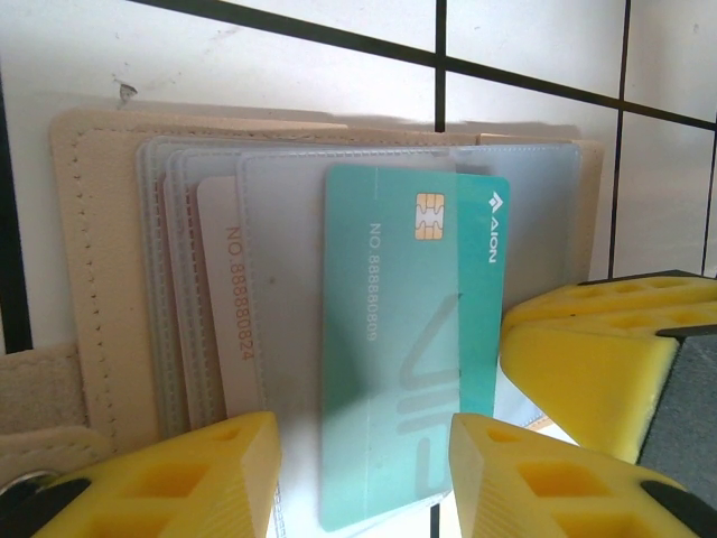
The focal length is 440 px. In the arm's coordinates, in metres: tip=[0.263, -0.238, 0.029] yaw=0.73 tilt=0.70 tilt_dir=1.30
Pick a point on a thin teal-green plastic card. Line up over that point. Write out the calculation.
Thin teal-green plastic card: at (391, 336)
Spot straight below the gripper: (342, 419)
Gap right in the picture ~ 0.012 m
Gap up in the picture ~ 0.018 m
Picture right, in the arm's axes = (cos(yaw), sin(yaw)) = (cos(0.73), sin(0.73)) = (0.745, 0.667)
Picture up, in the arm's axes = (-sin(yaw), cos(yaw)) = (-0.667, 0.745)
Move = gap right * picture right + gap up * picture up = 0.012 * (0.745, 0.667) + 0.018 * (-0.667, 0.745) = (-0.003, 0.021) m
Goal = tip + move = (0.263, -0.238) + (-0.003, 0.021) = (0.260, -0.217) m
Distance to move = sqrt((-0.003)**2 + 0.021**2) = 0.021 m
Lined up before moving (within 0.02 m)? 0.021 >= 0.02, so no
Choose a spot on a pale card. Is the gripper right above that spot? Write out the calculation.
Pale card: at (221, 319)
Spot straight below the gripper: (342, 419)
Gap right in the picture ~ -0.025 m
Gap up in the picture ~ 0.025 m
Picture right, in the arm's axes = (cos(yaw), sin(yaw)) = (cos(0.73), sin(0.73)) = (0.745, 0.667)
Picture up, in the arm's axes = (-sin(yaw), cos(yaw)) = (-0.667, 0.745)
Move = gap right * picture right + gap up * picture up = -0.025 * (0.745, 0.667) + 0.025 * (-0.667, 0.745) = (-0.035, 0.002) m
Goal = tip + move = (0.263, -0.238) + (-0.035, 0.002) = (0.228, -0.236) m
Distance to move = sqrt((-0.035)**2 + 0.002**2) = 0.035 m
Lined up (within 0.02 m)? 0.035 >= 0.02, so no
